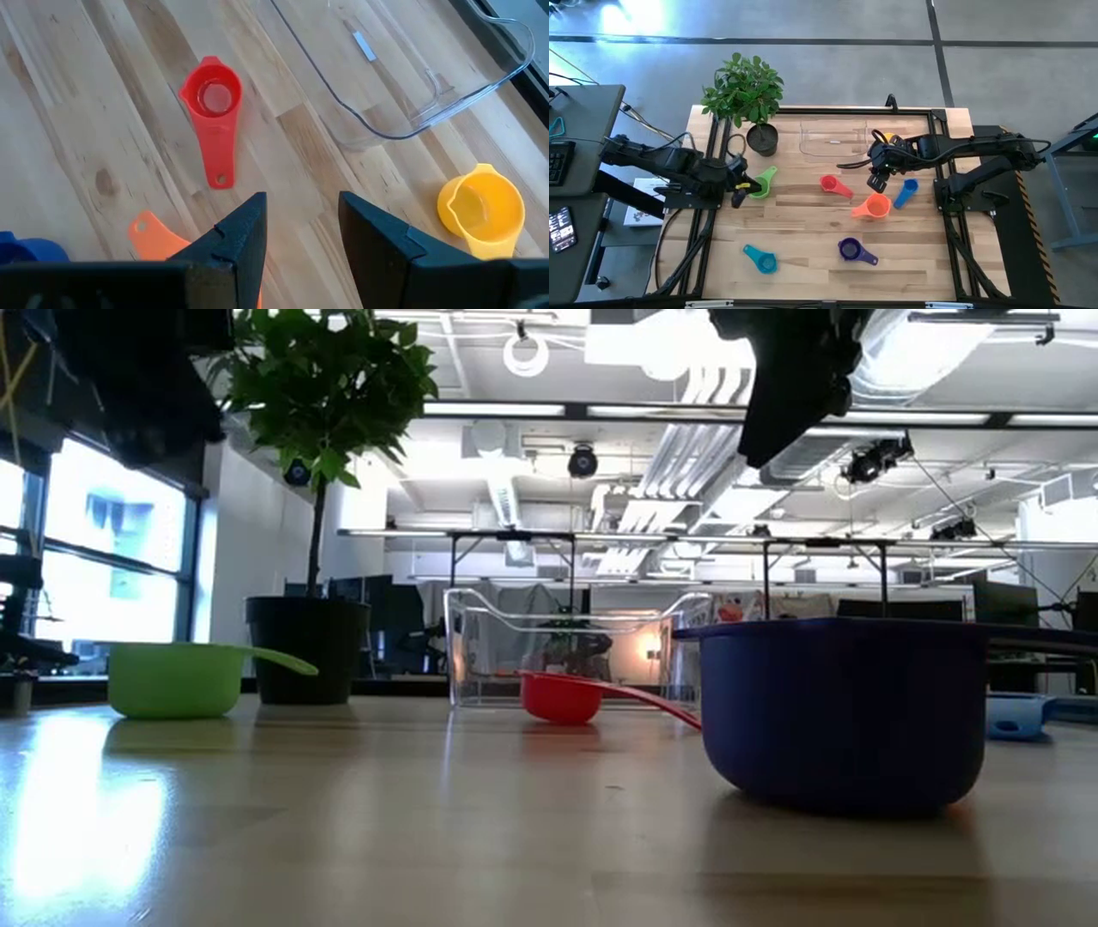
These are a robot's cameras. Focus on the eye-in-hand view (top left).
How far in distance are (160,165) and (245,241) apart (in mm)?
271

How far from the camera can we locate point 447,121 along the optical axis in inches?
12.89

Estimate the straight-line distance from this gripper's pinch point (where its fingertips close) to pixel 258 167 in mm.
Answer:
204

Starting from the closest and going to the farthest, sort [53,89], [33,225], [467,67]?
[33,225], [53,89], [467,67]

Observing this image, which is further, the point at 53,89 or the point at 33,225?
the point at 53,89

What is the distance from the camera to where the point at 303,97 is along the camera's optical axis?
0.33m

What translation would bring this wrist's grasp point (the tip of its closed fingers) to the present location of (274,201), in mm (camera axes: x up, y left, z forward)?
(-32, 15, 195)

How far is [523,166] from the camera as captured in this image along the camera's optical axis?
1.056 feet

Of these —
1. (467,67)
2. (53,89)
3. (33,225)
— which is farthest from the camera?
(467,67)

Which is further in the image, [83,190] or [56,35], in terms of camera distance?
[56,35]

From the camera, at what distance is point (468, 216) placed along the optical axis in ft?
1.00

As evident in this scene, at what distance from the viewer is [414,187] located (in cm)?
31.3

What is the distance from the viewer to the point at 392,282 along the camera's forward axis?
0.216ft

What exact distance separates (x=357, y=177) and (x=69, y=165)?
0.32 metres

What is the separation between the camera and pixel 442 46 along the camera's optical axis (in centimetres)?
34.4

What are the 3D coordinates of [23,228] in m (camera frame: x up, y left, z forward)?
(-0.077, 0.269, 0.289)

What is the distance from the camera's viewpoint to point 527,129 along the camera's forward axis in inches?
12.96

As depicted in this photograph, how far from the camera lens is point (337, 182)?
311mm

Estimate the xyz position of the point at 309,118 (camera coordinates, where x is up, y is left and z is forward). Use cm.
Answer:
(4.3, -3.5, 32.3)

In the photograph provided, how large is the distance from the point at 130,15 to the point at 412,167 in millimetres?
385

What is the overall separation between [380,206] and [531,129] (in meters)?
0.21

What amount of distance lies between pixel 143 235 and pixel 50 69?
23.7cm

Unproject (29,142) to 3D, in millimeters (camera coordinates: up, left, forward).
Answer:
(13, 278, 305)

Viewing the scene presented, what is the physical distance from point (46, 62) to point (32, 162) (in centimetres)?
11.8

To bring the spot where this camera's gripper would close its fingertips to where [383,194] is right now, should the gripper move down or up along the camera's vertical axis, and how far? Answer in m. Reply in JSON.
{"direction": "down", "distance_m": 0.026}

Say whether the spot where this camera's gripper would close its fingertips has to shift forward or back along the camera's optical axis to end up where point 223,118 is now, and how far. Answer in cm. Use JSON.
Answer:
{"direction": "forward", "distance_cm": 18.1}
